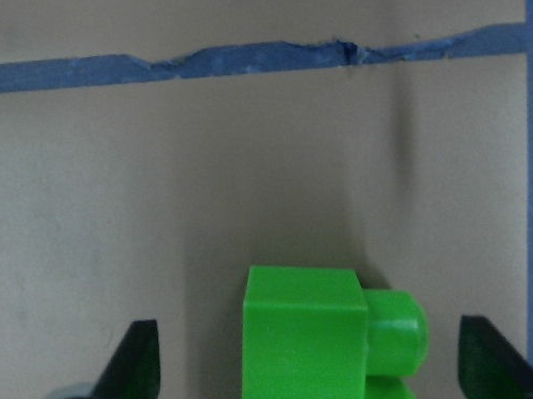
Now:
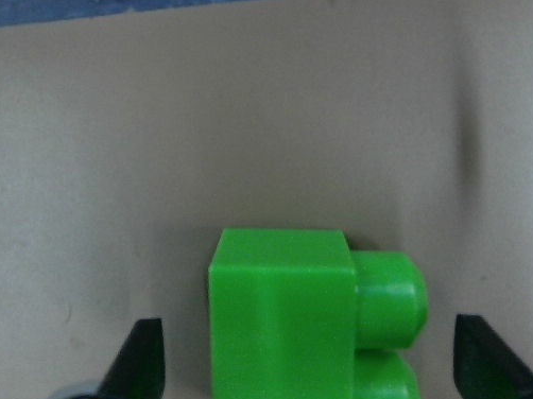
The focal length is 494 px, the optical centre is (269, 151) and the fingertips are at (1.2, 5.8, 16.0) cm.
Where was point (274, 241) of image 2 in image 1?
[296, 278]
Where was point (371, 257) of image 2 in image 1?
[380, 295]
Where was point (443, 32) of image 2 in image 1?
[444, 103]
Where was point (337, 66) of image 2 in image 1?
[352, 129]
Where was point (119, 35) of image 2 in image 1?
[166, 98]
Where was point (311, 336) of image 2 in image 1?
[328, 364]
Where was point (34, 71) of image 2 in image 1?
[91, 126]
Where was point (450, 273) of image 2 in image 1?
[448, 308]
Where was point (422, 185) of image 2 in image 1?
[424, 231]
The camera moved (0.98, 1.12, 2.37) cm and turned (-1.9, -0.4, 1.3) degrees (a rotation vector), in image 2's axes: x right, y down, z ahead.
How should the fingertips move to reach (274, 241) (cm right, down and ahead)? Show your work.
In image 1: (296, 278)
Lens distortion: small
Corrected for the turn = (296, 278) rotated by (1.9, 0.4, -1.3) degrees = (302, 260)
Parallax in x = 302 - 274 = 28 px
Pixels from centre = 302 - 269 = 33 px
Depth = (focal length · move right - pixels from centre · move ahead) / parallax = (494 · 0.98 - 33 · 2.37) / 28 = (484.12 - 78.21) / 28 = 405.91 / 28 = 14.5 cm
Right of the camera = (x - centre x) · depth / focal length = (274 - 269) · 14.5 / 494 = 0.1 cm
Down from the camera = (y - centre y) · depth / focal length = (241 - 151) · 14.5 / 494 = 2.6 cm
From the fingertips = (right, down, depth) - fingertips = (0.1, 2.6, 14.5) - (1.2, 5.8, 16.0) = (-1.1, -3.2, -1.5) cm
Between the fingers? no
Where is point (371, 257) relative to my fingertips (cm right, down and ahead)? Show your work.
In image 1: (380, 295)
Lens distortion: small
Corrected for the turn = (380, 295) rotated by (1.9, 0.4, -1.3) degrees = (386, 275)
Parallax in y = 275 - 257 = 18 px
Pixels from centre = 275 - 151 = 124 px
Depth = (focal length · move down - pixels from centre · move ahead) / parallax = (494 · 1.12 - 124 · 2.37) / 18 = (553.28 - 293.88) / 18 = 259.4 / 18 = 14.4 cm
Right of the camera = (x - centre x) · depth / focal length = (371 - 269) · 14.4 / 494 = 3.0 cm
Down from the camera = (y - centre y) · depth / focal length = (257 - 151) · 14.4 / 494 = 3.1 cm
From the fingertips = (right, down, depth) - fingertips = (3.0, 3.1, 14.4) - (1.2, 5.8, 16.0) = (1.8, -2.7, -1.6) cm
Between the fingers? no
